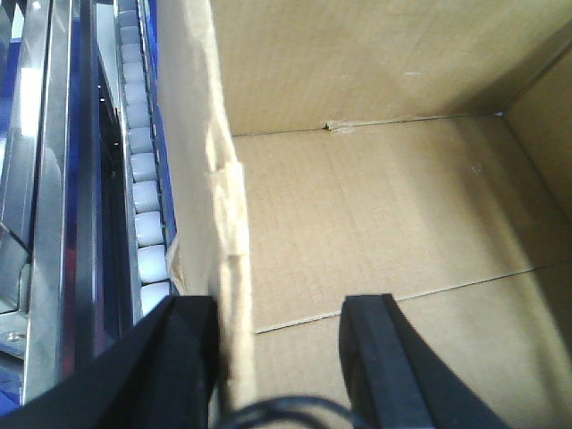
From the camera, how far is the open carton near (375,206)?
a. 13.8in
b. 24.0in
a

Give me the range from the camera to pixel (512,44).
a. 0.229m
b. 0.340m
b

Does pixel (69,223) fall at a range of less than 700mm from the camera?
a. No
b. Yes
b

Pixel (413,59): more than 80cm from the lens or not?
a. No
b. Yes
a

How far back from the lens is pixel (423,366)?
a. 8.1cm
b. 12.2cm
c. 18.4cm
a

